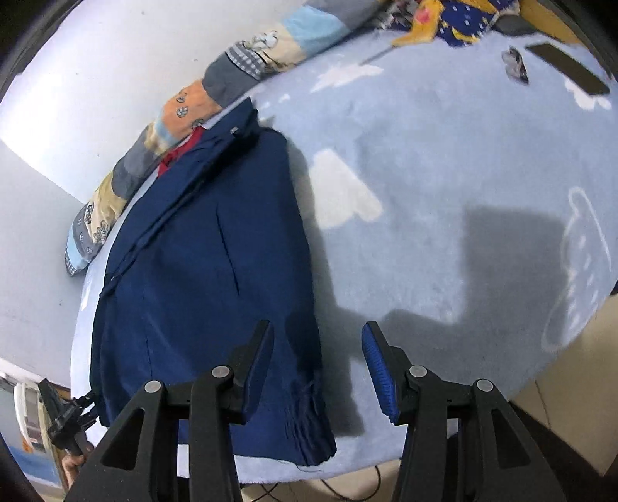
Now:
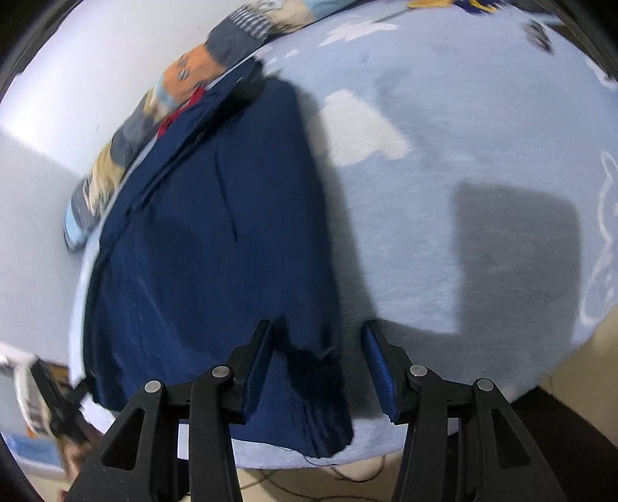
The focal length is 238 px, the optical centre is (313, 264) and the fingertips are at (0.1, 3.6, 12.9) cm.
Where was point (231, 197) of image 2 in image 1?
[230, 247]
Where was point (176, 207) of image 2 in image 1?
[179, 250]
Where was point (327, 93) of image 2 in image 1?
[315, 151]
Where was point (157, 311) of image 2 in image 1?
[162, 338]
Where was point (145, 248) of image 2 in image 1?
[150, 282]
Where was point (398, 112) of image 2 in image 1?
[376, 173]
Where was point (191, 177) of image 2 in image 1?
[193, 225]
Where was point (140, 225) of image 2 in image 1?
[147, 264]
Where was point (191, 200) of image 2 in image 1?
[195, 249]
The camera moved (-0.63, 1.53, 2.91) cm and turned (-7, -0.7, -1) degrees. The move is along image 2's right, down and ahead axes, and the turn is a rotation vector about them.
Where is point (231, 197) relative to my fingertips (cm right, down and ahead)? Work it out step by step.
In image 1: (230, 247)
Lens distortion: too large to triangulate
Depth: about 16.8 cm
Right of the camera: about -6.2 cm
Down from the camera: about -5.1 cm
From the fingertips = (right, down, depth) - fingertips = (-6.2, -5.1, 16.8) - (0.1, 3.6, 12.9) = (-6.3, -8.7, 3.9) cm
Between the fingers? no
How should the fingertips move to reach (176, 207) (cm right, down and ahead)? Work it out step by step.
In image 1: (179, 250)
Lens distortion: too large to triangulate
Depth: about 21.5 cm
Right of the camera: about -14.5 cm
Down from the camera: about -6.0 cm
From the fingertips = (right, down, depth) - fingertips = (-14.5, -6.0, 21.5) - (0.1, 3.6, 12.9) = (-14.6, -9.6, 8.6) cm
Between the fingers? no
